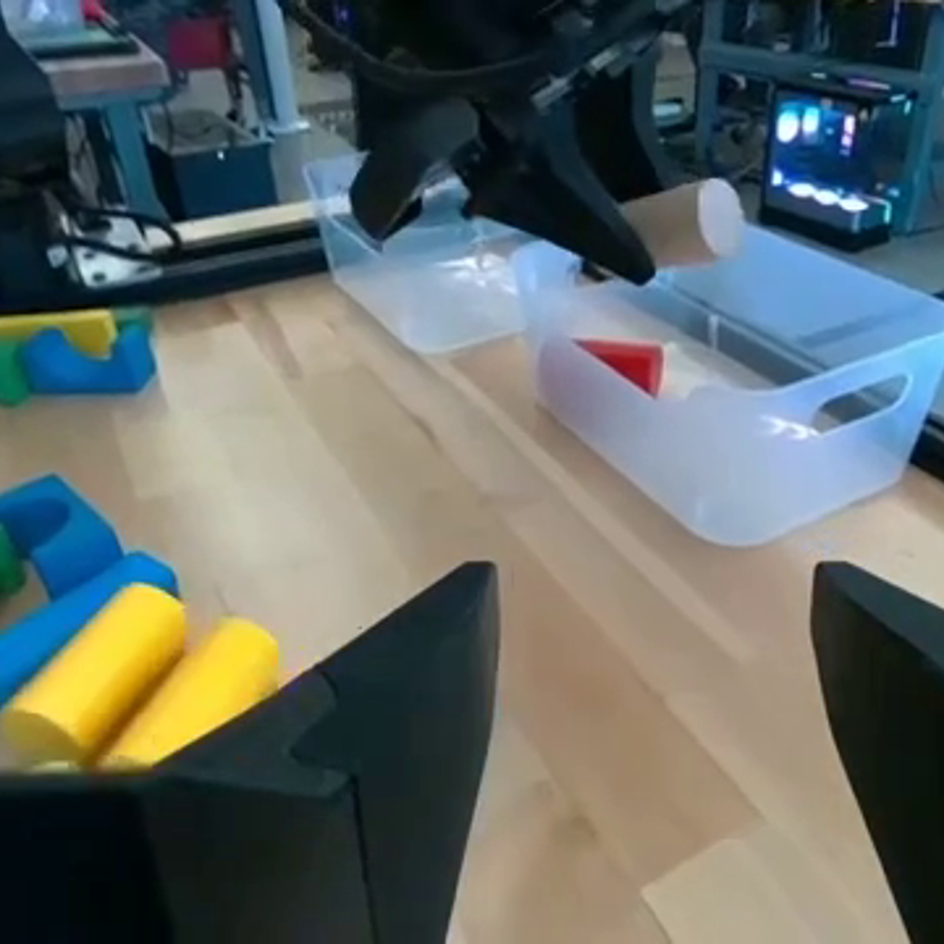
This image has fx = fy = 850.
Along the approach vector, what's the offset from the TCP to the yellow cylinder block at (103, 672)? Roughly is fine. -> 14 cm.
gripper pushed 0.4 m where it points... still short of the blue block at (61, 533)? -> No.
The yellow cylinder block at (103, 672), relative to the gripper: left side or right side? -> Left.
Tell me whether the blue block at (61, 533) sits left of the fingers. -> Yes.
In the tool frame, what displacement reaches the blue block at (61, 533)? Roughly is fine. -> Left 21 cm, down 9 cm and forward 21 cm.
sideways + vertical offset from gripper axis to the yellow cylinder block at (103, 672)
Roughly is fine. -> Left 16 cm and down 10 cm.
